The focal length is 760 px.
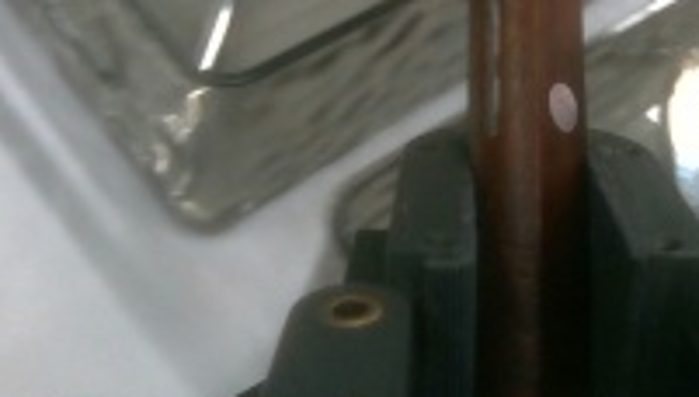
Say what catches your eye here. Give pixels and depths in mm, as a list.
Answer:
- riveted handle (526, 71): 76 mm

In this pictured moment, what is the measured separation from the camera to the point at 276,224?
226 mm

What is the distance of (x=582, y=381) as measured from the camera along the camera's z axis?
74 millimetres

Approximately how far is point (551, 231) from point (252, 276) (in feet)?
0.49

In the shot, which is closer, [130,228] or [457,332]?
[457,332]

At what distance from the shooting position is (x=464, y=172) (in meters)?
0.08

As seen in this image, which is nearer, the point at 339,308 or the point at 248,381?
the point at 339,308

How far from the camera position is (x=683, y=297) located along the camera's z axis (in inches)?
2.44

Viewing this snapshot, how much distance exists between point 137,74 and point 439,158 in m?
0.11

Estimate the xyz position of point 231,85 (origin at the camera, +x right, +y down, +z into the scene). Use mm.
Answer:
(-23, -23, 154)

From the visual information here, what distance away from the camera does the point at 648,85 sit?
0.28 meters

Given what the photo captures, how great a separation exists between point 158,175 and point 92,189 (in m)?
0.02

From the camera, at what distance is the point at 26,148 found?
0.726 ft

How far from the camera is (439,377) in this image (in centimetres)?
6.6

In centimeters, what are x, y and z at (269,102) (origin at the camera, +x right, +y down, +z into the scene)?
(-1.7, -2.1, 17.0)

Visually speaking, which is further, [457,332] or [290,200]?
[290,200]

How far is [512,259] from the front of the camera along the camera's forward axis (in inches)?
2.92

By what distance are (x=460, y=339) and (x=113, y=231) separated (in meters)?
0.17
